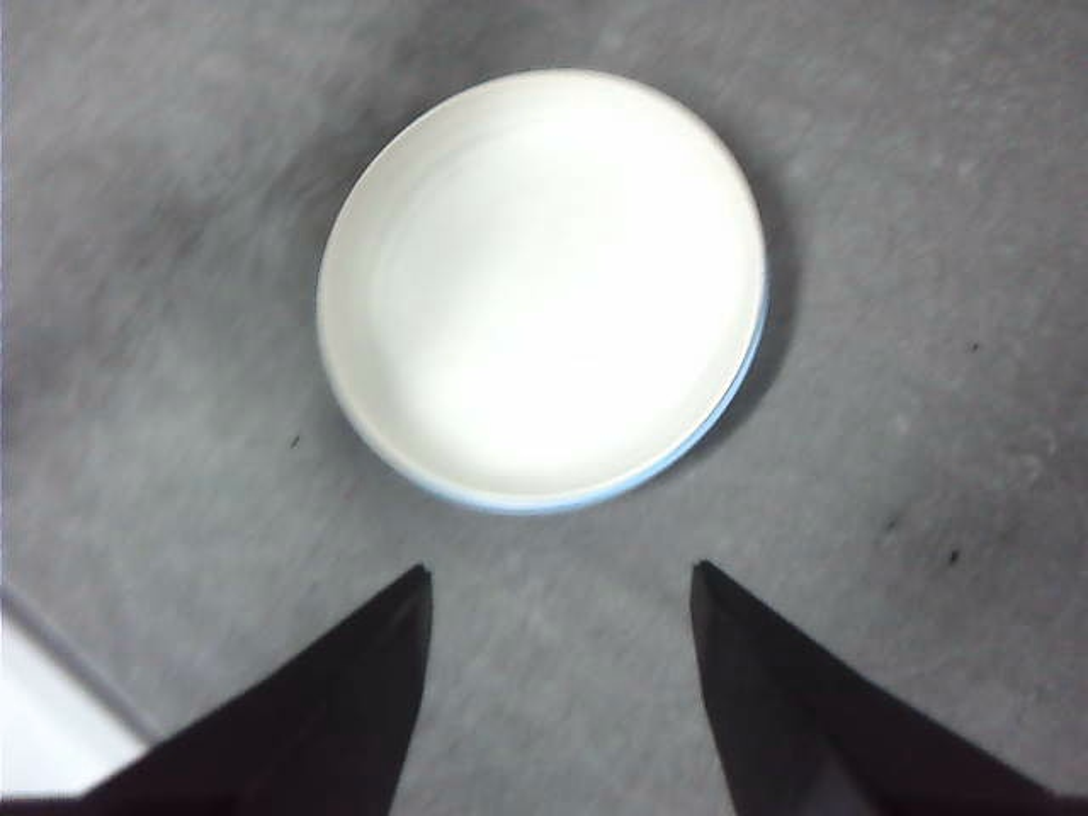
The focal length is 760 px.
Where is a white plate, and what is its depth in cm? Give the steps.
Pixel: (541, 289)
Edges: (318, 290), (765, 290)
Size in pixels = 765 - 318 = 447 px
Physical size ≈ 21.1 cm
Depth = focal length × physical size / size in pixels = 760 × 21.1 / 447 = 35.9 cm
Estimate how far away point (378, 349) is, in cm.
37.7
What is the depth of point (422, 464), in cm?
34.2
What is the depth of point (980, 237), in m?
0.32
